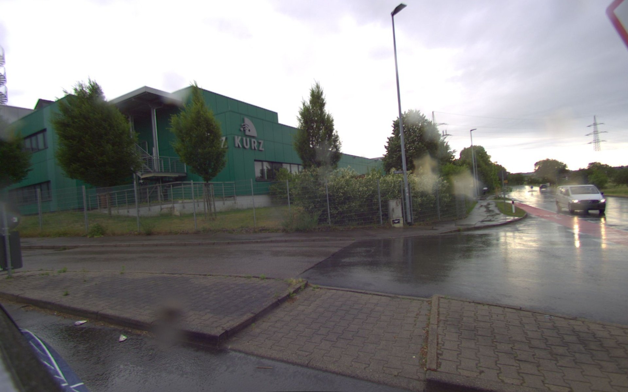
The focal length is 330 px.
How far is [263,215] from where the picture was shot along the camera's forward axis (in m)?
17.2

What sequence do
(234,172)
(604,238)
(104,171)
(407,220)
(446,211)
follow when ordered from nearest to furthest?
(604,238), (407,220), (104,171), (446,211), (234,172)

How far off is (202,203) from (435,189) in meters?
13.3

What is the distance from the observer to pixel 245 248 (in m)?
10.6

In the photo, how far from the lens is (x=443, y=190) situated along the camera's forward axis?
18112 millimetres

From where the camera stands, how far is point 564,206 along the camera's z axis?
23912mm

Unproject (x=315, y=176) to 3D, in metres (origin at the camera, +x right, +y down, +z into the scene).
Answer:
(0.31, -0.85, 15.77)

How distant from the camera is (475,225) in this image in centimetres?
1417

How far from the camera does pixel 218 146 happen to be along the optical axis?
1581 centimetres

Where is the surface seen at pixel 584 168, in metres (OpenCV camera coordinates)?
(66.91, -6.31, 79.28)

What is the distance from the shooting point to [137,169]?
60.0 feet

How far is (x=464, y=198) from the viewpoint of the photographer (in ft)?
67.4

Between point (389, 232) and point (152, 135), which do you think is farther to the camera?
point (152, 135)

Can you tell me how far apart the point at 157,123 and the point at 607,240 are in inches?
1077

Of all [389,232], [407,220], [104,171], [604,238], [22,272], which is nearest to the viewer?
[22,272]

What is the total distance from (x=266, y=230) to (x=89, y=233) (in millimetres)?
7868

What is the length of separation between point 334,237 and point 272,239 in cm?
291

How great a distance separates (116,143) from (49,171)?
42.3 feet

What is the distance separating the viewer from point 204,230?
1376 cm

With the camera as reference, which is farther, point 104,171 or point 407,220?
point 104,171

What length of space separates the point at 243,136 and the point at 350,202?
10897 millimetres

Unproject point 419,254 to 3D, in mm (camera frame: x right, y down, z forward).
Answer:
(5307, 2791, 15723)
